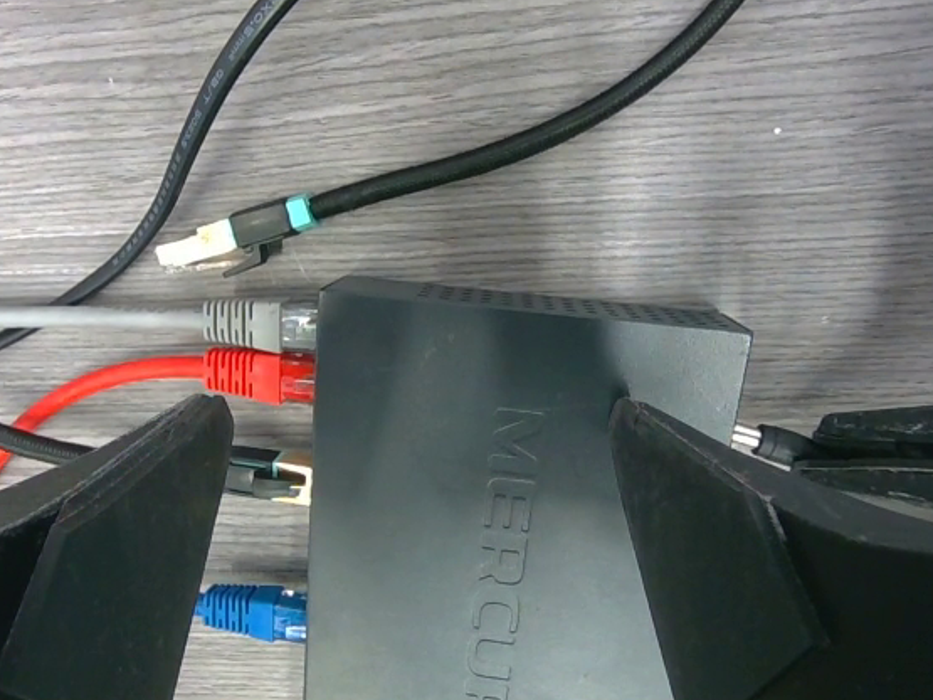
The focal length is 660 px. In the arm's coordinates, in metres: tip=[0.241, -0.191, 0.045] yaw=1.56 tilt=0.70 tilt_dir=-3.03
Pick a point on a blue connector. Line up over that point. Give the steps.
Blue connector: pixel (268, 613)
Going straight down, the gripper lands at: (423, 409)
Gap right in the image ≈ -0.045 m
Gap up in the image ≈ -0.064 m
Image right, in the arm's axes = (cos(yaw), sin(yaw)) = (cos(1.56), sin(1.56)) = (0.011, 1.000)
Image up, in the arm's axes = (-sin(yaw), cos(yaw)) = (-1.000, 0.011)
Move = gap right × image right + gap up × image up = -0.045 × (0.011, 1.000) + (-0.064) × (-1.000, 0.011) = (0.064, -0.046) m
New position = tip + move = (0.241, -0.191) + (0.064, -0.046) = (0.305, -0.237) m
Length of the move = √(0.064² + (-0.046)²) = 0.079 m
Lined up before moving (within 0.02 m)? 0.079 ≥ 0.02, so no
